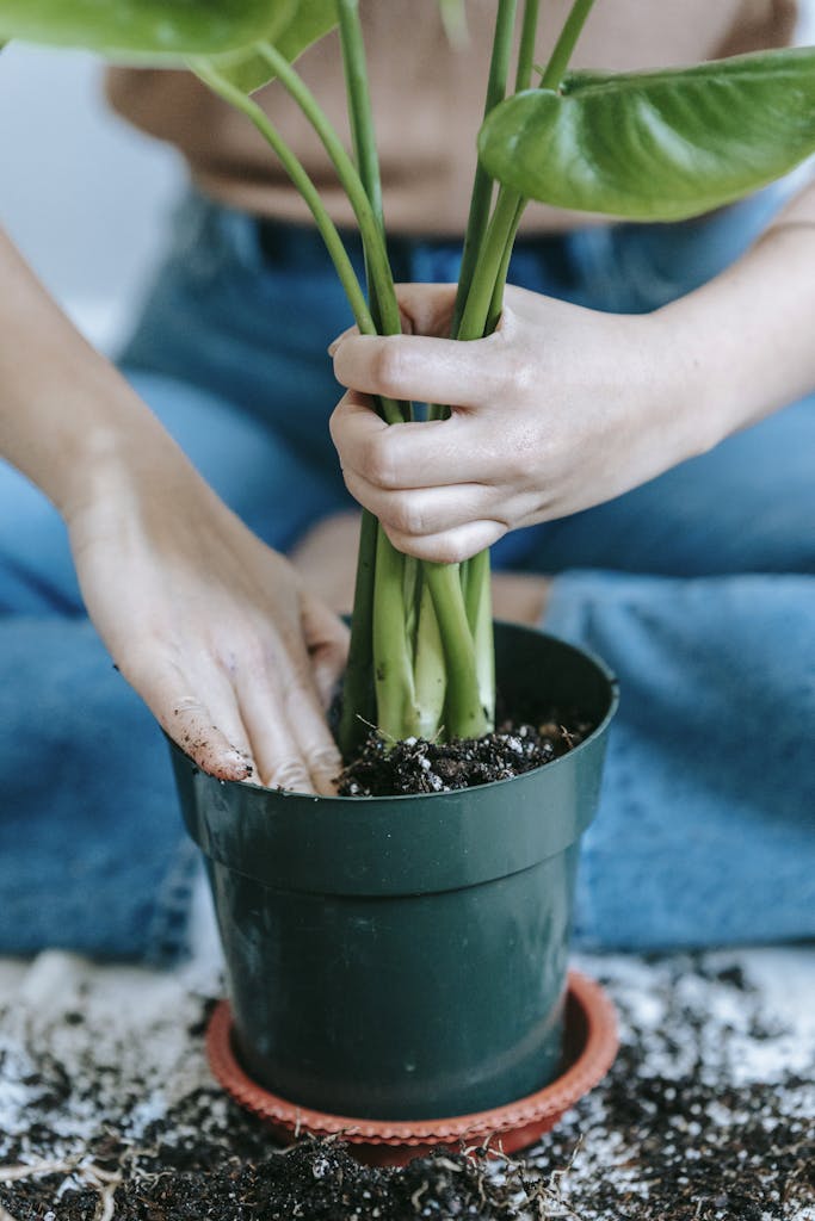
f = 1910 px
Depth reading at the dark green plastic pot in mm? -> approximately 615 mm
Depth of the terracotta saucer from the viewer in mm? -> approximately 634 mm
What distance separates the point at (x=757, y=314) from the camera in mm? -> approximately 711 mm
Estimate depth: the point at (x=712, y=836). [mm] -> approximately 800 mm
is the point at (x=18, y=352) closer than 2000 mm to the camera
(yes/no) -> yes
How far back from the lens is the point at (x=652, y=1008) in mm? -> approximately 761 mm
